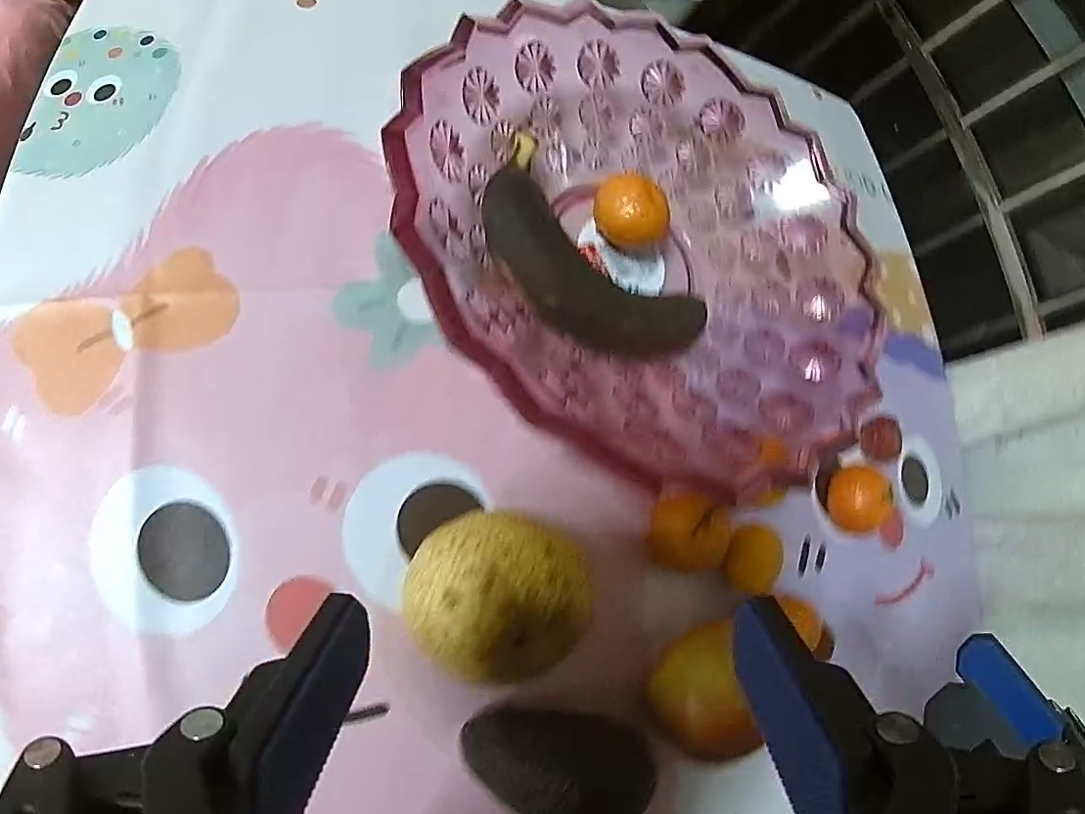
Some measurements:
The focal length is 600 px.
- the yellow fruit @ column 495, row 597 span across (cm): 6.7
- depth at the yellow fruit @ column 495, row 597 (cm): 19.7
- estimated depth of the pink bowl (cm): 29.8
